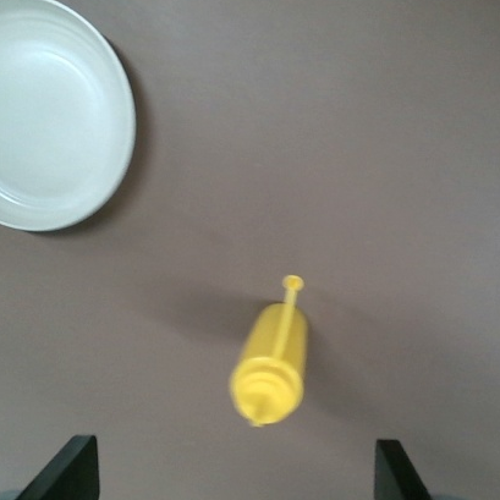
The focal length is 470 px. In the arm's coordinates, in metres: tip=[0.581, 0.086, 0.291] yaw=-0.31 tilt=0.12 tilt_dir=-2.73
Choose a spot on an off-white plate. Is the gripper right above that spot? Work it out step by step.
Off-white plate: pixel (26, 110)
Where the gripper would land: (285, 281)
Gap right in the picture ≈ -0.237 m
Gap up in the picture ≈ 0.158 m
Picture right, in the arm's axes = (cos(yaw), sin(yaw)) = (cos(-0.31), sin(-0.31)) = (0.952, -0.305)
Picture up, in the arm's axes = (-sin(yaw), cos(yaw)) = (0.305, 0.952)
Move = gap right * picture right + gap up * picture up = -0.237 * (0.952, -0.305) + 0.158 * (0.305, 0.952) = (-0.177, 0.223) m
Goal = tip + move = (0.581, 0.086) + (-0.177, 0.223) = (0.404, 0.309) m
Distance to move = sqrt((-0.177)^2 + 0.223^2) = 0.285 m
Lined up (within 0.02 m)? 0.285 >= 0.02, so no
